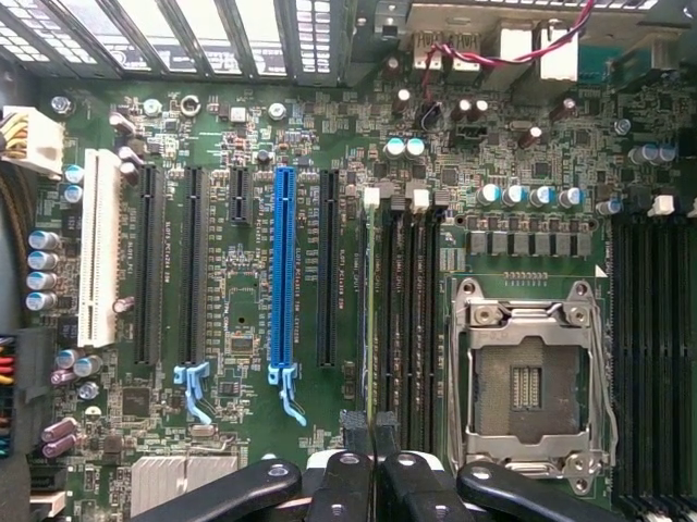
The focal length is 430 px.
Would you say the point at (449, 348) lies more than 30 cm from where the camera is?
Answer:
nope
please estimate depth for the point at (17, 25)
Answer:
16 cm
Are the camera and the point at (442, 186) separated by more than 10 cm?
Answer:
yep
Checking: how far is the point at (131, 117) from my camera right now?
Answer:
20 cm
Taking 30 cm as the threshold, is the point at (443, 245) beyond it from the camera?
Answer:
nope
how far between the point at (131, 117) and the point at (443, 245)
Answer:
16 cm
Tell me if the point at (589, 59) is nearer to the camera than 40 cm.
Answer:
yep
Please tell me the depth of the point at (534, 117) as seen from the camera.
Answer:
21 cm
